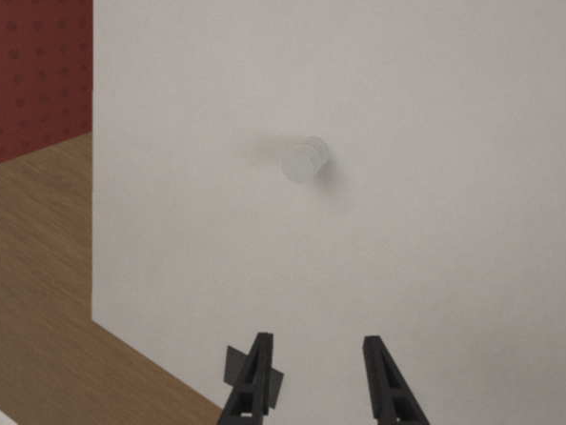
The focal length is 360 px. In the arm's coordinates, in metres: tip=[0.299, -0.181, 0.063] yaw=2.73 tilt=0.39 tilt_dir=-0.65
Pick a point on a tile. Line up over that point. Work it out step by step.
Tile: pixel (234, 367)
Spot straight below the gripper: (376, 205)
Offset right in the image ≈ -0.113 m
Offset up in the image ≈ -0.210 m
Image right, in the arm's axes = (cos(yaw), sin(yaw)) = (cos(2.73), sin(2.73)) = (-0.916, 0.400)
Image up, in the arm's axes = (-sin(yaw), cos(yaw)) = (-0.400, -0.916)
Move = offset right × image right + offset up × image up = -0.113 × (-0.916, 0.400) + (-0.210) × (-0.400, -0.916) = (0.188, 0.147) m
Target = tip + move = (0.299, -0.181) + (0.188, 0.147) = (0.487, -0.034) m
Length of the move = √(0.188² + 0.147²) = 0.239 m
Already lined up (within 0.02 m)? 0.239 ≥ 0.02, so no
